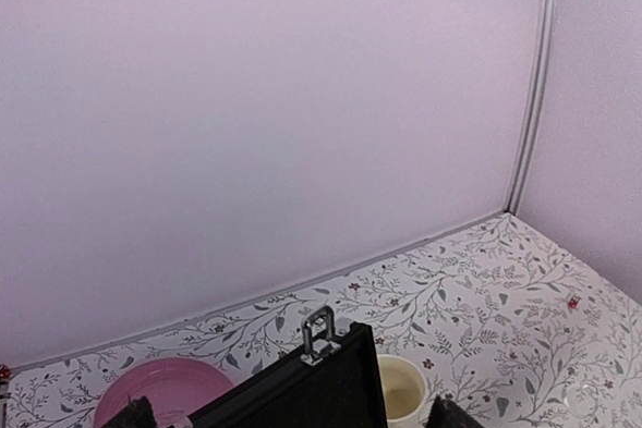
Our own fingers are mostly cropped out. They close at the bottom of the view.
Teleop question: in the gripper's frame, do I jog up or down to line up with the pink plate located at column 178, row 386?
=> down
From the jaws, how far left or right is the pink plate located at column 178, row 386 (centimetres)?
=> left by 15.3 centimetres
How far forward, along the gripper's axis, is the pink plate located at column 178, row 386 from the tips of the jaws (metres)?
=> 0.265 metres
